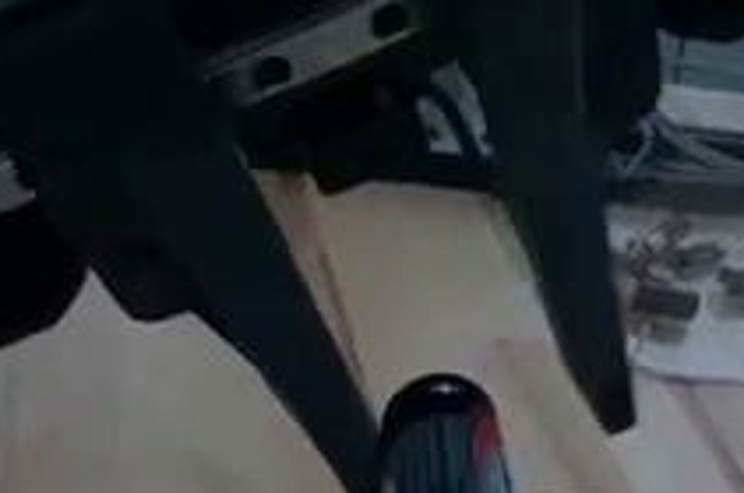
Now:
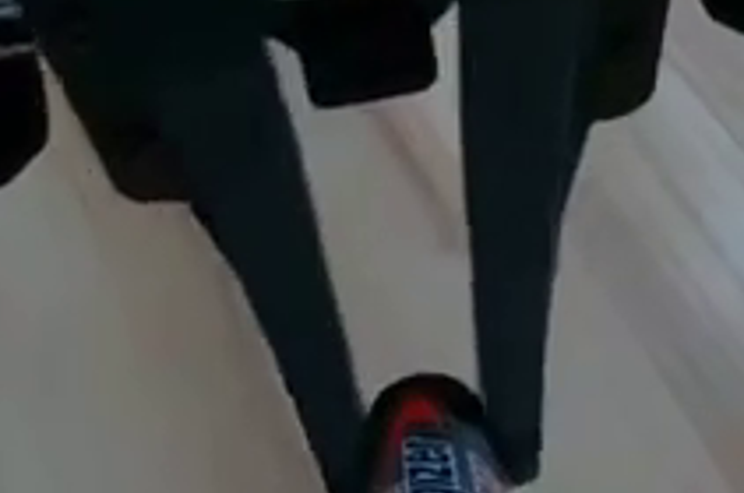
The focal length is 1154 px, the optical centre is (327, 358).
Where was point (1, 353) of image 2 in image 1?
out of view
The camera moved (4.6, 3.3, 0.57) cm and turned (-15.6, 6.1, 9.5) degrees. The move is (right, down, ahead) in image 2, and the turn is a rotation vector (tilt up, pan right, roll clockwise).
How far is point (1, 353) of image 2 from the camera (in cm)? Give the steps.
Same point in image 1: out of view, so can't triangulate
Depth ~ 30.8 cm
